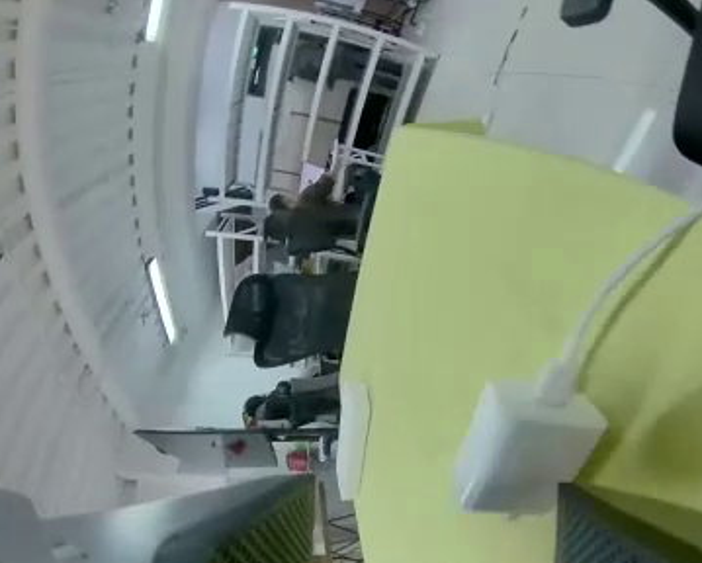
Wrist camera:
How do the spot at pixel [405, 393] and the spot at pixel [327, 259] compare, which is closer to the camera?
the spot at pixel [405, 393]
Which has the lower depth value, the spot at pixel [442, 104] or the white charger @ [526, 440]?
the white charger @ [526, 440]
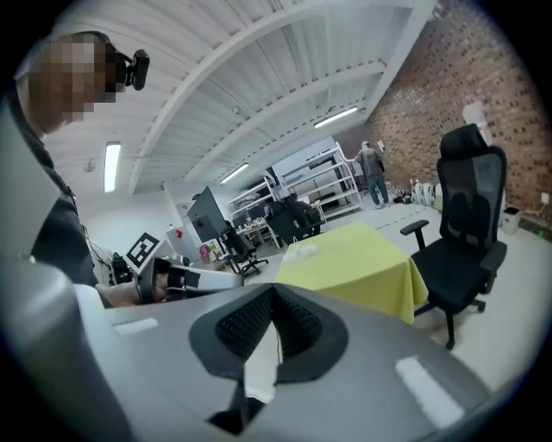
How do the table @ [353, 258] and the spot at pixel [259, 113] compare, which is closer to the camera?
the table @ [353, 258]
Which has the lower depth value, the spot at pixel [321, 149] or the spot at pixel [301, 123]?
the spot at pixel [301, 123]
